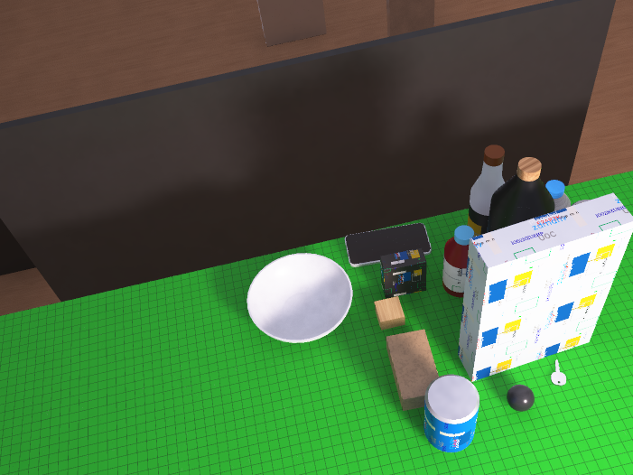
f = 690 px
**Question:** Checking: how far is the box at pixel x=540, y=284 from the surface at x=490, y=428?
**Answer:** I get 25.2 cm.

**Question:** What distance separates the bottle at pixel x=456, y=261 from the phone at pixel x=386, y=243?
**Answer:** I'd say 18.3 cm.

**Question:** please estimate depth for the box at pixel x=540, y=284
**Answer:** It's 90.9 cm away.

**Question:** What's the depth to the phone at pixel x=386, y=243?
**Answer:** Maybe 125.2 cm.

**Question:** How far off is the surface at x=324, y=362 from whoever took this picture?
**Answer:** Its depth is about 112.2 cm.

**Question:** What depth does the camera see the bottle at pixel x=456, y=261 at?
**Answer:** It's about 110.0 cm away.

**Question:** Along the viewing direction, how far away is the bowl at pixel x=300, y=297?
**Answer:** Roughly 120.3 cm.

